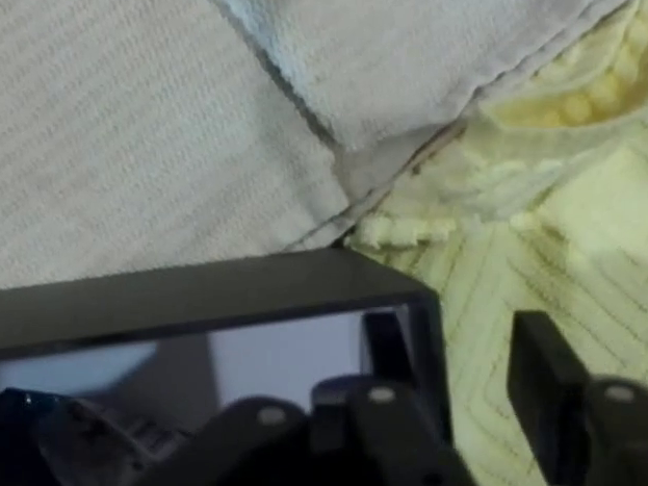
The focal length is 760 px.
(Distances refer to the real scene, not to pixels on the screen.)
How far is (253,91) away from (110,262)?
7.2 cm

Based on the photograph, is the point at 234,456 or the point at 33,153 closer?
the point at 234,456

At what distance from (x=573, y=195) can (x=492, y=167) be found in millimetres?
33

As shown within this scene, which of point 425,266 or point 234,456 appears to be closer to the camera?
point 234,456

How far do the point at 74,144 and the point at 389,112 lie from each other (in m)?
0.100

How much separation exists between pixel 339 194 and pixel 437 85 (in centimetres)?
4.7

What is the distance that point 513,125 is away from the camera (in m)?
0.252

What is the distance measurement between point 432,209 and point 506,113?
1.52 inches

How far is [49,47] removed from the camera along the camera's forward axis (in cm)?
24.0

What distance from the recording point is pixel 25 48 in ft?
0.786

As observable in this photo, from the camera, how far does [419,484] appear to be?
0.309ft

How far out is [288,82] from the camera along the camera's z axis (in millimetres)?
249

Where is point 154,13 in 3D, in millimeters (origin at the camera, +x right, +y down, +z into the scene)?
(-53, -72, 244)

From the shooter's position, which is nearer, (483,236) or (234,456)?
(234,456)

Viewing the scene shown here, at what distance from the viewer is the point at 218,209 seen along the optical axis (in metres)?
0.249

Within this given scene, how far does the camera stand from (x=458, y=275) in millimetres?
258

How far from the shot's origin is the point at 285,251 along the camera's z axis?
0.254m

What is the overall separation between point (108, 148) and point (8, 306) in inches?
2.48

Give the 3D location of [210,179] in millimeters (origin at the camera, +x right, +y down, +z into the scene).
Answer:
(-37, -20, 248)

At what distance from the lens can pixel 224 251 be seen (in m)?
0.251

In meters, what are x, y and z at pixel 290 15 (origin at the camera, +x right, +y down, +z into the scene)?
(-0.011, -0.072, 0.248)
